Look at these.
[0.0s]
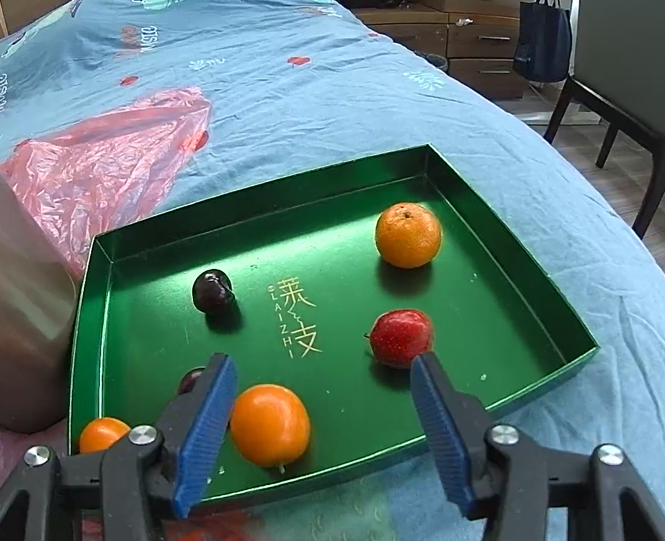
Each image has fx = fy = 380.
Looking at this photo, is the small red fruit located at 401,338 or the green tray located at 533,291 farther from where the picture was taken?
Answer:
The green tray
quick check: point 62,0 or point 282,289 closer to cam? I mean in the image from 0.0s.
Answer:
Point 282,289
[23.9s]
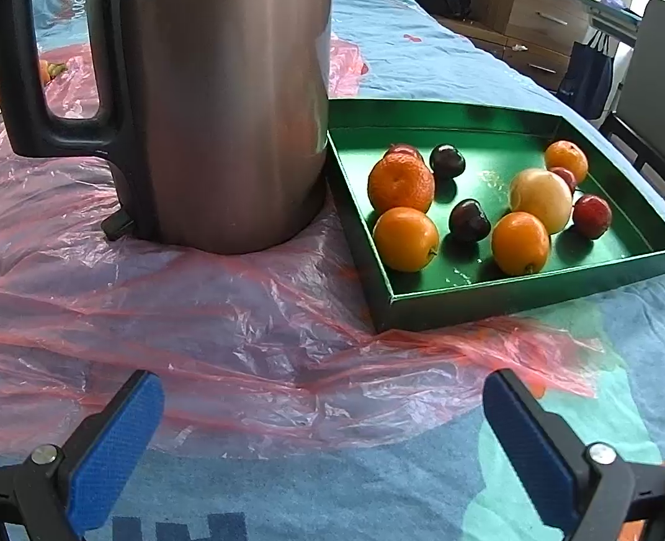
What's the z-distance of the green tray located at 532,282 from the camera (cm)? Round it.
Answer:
About 20 cm
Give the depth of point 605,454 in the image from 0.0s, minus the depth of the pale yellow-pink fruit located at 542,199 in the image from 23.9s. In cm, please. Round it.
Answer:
-18 cm
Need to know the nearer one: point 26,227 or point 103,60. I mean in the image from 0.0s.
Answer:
Point 26,227
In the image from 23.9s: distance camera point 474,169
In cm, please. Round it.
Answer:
About 31 cm
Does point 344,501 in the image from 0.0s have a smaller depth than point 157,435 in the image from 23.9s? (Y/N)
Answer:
N
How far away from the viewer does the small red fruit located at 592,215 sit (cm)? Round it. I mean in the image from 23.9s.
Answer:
About 25 cm
